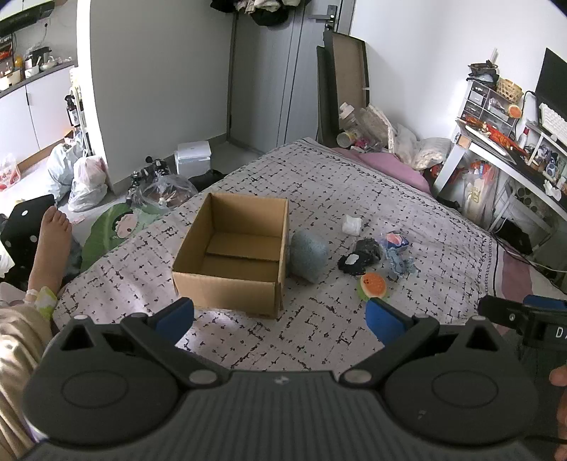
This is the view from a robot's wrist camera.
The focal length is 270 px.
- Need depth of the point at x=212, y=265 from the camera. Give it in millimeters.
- The camera is 470 millimeters from the point at x=212, y=265.
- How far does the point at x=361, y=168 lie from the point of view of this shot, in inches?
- Roughly 30.0 inches from the viewpoint.
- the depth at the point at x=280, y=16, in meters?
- Roughly 1.019 meters from the viewpoint.
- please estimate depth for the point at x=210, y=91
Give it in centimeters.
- 146.6 centimeters from the camera.
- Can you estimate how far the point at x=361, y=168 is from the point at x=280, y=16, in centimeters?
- roughly 100.7 centimeters
